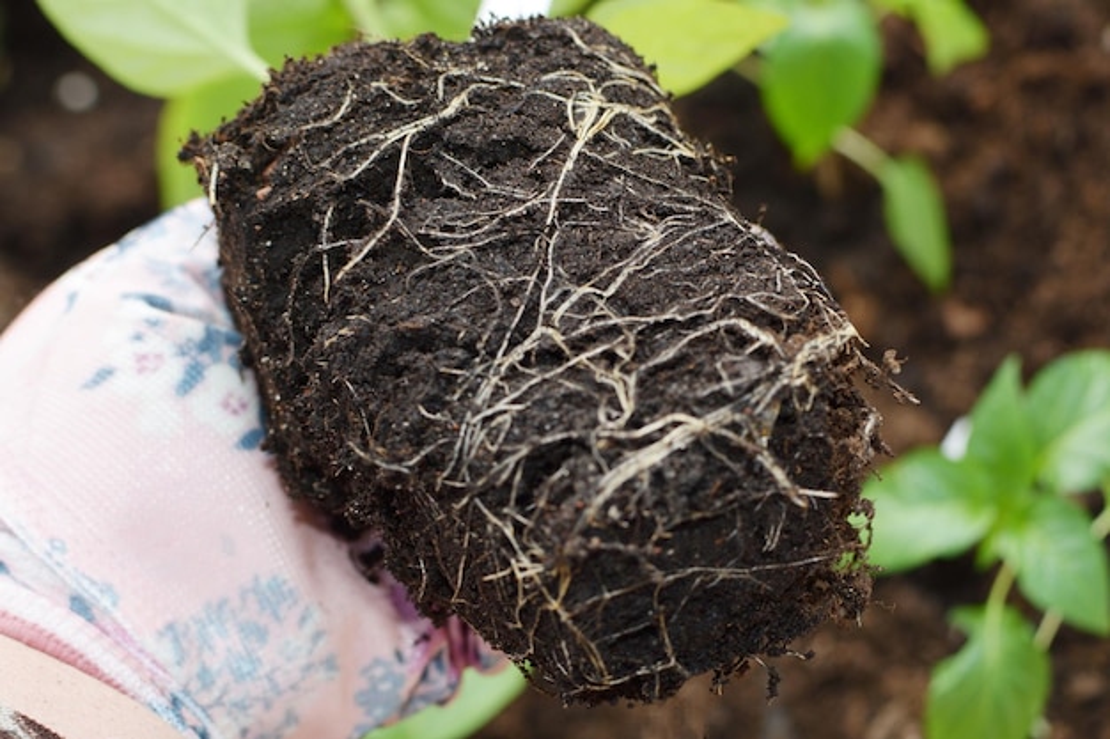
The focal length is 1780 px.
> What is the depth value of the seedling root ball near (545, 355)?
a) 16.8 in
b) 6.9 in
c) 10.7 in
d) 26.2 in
c) 10.7 in
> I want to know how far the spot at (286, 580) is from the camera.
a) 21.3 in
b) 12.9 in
b) 12.9 in
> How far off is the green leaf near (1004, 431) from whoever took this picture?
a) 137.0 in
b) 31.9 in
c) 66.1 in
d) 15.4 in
d) 15.4 in
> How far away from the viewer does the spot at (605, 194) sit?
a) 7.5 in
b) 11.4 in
b) 11.4 in
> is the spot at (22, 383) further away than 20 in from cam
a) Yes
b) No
b) No
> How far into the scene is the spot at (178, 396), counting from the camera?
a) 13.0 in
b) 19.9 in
a) 13.0 in
